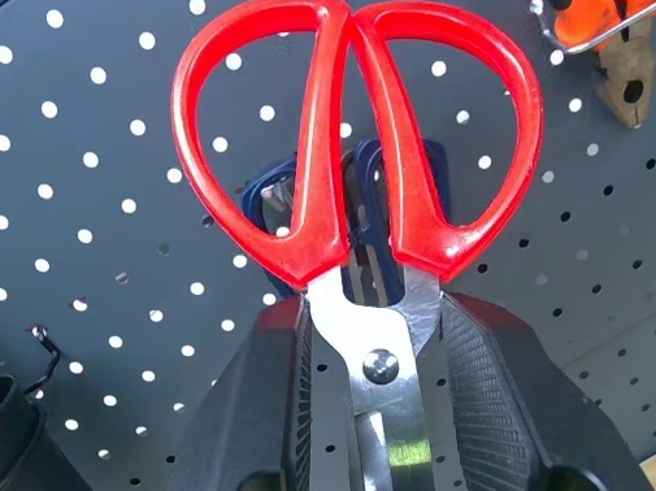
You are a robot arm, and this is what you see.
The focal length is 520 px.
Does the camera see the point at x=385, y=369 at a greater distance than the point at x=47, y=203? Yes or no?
no
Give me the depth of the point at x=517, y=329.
Its depth is about 7.8 cm.
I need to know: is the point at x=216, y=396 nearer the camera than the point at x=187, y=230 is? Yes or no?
yes
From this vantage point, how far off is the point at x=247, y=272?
Roughly 22.4 cm.
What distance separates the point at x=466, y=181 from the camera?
22.1 cm from the camera.
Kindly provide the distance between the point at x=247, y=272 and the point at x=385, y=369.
Around 14.0 cm, point to point.
